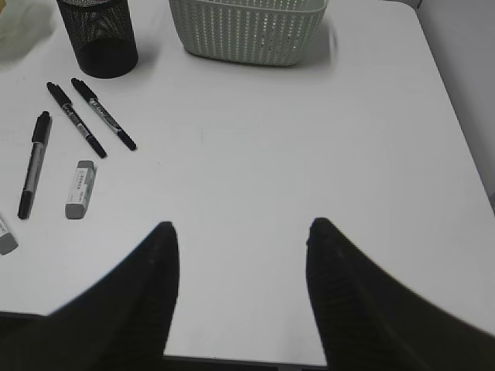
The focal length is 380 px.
The longest measurement of the eraser is around 2.4 inches.
Straight-line distance, the basket at (247,32) to the pen holder at (98,34): 6.8 inches.
